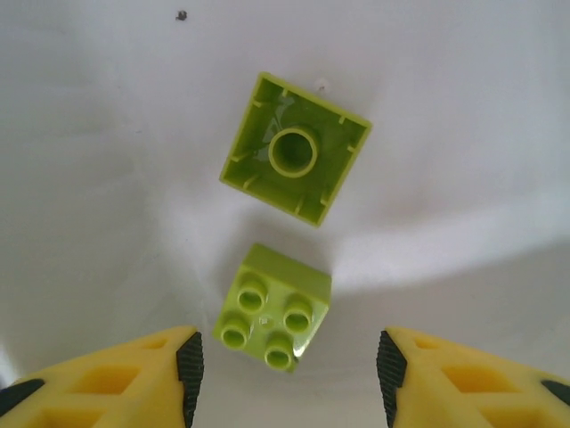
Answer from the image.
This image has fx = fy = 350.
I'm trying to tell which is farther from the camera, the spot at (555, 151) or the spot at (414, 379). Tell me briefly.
Farther: the spot at (555, 151)

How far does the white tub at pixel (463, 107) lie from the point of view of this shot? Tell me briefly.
Roughly 10 centimetres from the viewpoint.

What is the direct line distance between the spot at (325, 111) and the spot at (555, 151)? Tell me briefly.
Close to 7 centimetres.

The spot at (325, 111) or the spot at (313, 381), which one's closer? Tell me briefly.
The spot at (325, 111).

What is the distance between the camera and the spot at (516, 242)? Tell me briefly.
Looks like 11 centimetres.

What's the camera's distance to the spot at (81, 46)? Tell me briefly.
Maybe 11 centimetres.

